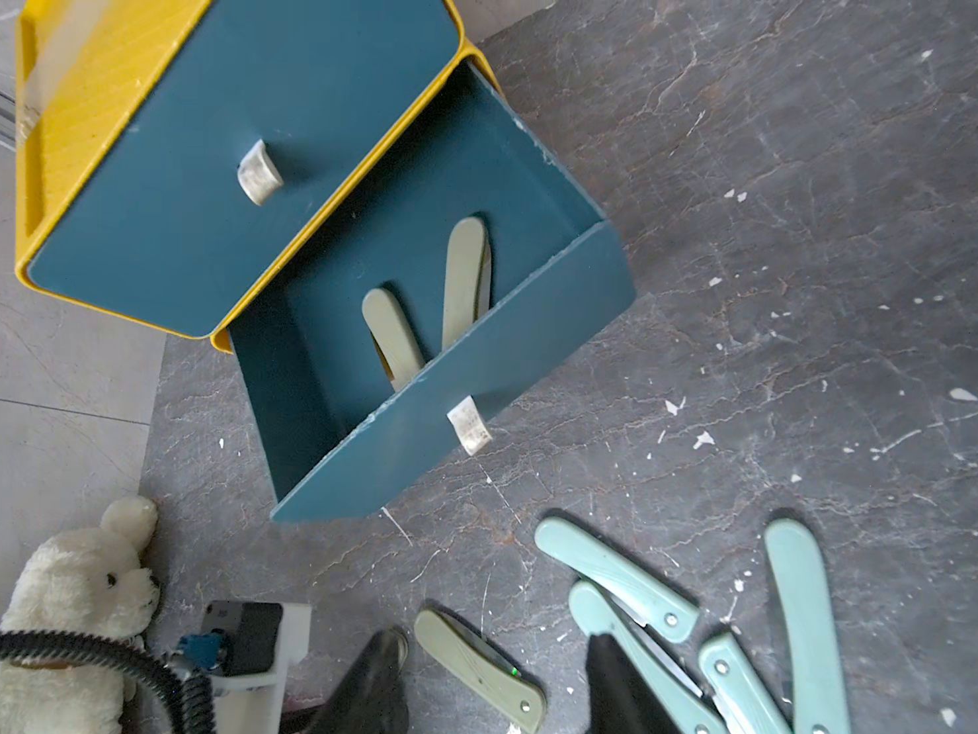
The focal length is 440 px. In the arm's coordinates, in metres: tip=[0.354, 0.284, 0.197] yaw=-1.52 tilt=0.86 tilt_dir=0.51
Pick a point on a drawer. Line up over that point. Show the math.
Drawer: pixel (355, 439)
Where the gripper would land: (645, 584)
Gap right in the picture ≈ -0.083 m
Gap up in the picture ≈ 0.057 m
Picture right, in the arm's axes = (cos(yaw), sin(yaw)) = (cos(-1.52), sin(-1.52)) = (0.051, -0.999)
Picture up, in the arm's axes = (-sin(yaw), cos(yaw)) = (0.999, 0.051)
Move = gap right × picture right + gap up × picture up = -0.083 × (0.051, -0.999) + 0.057 × (0.999, 0.051) = (0.053, 0.086) m
Goal = tip + move = (0.354, 0.284) + (0.053, 0.086) = (0.407, 0.370) m
Distance to move = √(0.053² + 0.086²) = 0.101 m
Lined up before moving (within 0.02 m)? 0.101 ≥ 0.02, so no
